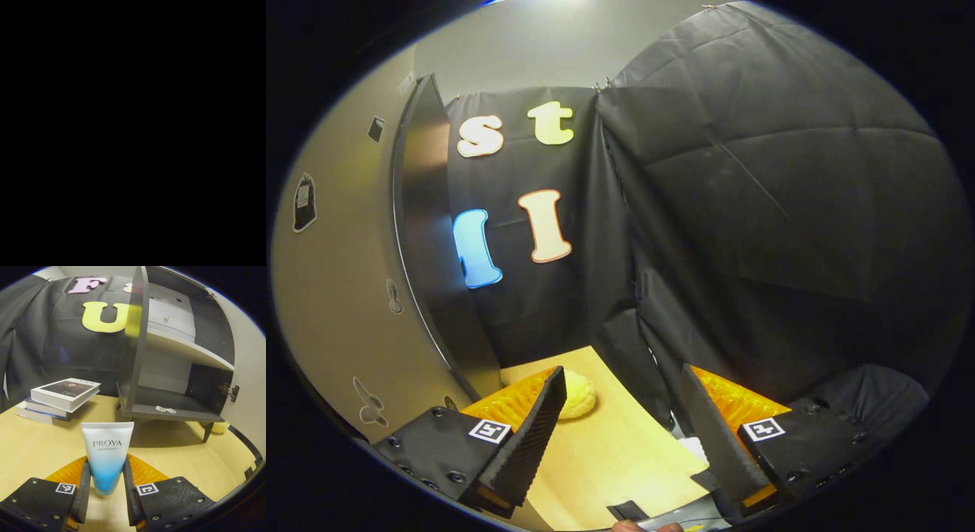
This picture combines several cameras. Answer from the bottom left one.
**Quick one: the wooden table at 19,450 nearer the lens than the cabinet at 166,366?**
yes

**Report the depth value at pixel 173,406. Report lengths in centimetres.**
Somewhere near 36.2 cm.

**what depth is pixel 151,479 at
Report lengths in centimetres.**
8.0 cm or so.

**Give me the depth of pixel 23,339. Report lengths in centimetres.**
42.5 cm, roughly.

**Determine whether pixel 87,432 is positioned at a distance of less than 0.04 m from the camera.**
no

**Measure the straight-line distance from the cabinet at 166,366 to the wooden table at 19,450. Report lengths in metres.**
They're about 0.675 m apart.

